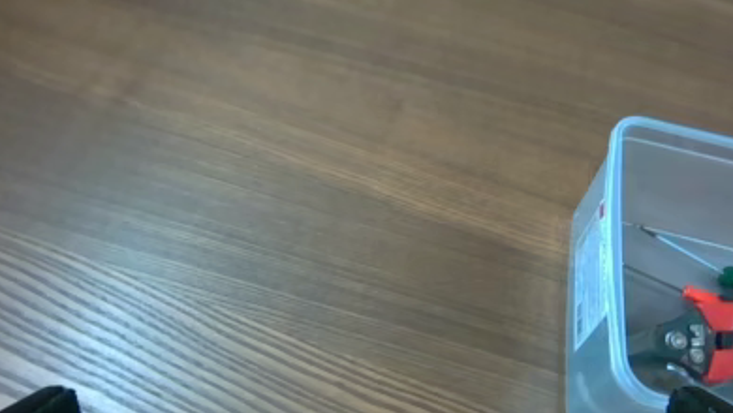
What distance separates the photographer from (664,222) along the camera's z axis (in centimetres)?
44.3

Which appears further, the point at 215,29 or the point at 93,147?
the point at 215,29

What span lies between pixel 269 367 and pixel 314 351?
0.029 metres

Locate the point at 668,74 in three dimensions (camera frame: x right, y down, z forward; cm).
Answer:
(27.8, -12.2, 55.3)

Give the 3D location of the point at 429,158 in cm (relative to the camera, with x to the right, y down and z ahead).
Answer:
(4.9, -3.7, 47.2)

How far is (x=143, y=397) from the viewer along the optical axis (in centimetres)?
35.5

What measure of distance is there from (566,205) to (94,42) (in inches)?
15.81

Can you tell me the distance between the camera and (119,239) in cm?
40.8

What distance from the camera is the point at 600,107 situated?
520 millimetres

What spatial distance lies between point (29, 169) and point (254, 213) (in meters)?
0.162

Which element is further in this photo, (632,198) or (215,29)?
(215,29)

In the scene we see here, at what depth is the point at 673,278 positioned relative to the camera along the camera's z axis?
1.415ft

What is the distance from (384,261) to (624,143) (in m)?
0.174

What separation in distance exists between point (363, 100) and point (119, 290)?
235mm

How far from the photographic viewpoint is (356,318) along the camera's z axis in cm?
39.5

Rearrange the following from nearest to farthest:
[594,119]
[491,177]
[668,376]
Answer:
[668,376], [491,177], [594,119]

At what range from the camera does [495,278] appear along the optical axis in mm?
420

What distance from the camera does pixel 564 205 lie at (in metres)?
0.459

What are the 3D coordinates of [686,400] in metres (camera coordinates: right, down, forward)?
(0.047, 0.029, 0.089)

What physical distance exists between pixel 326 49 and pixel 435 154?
0.457 feet

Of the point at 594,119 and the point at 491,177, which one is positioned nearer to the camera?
the point at 491,177

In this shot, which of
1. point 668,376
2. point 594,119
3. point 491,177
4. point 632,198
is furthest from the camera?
point 594,119

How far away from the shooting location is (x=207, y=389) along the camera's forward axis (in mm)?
361
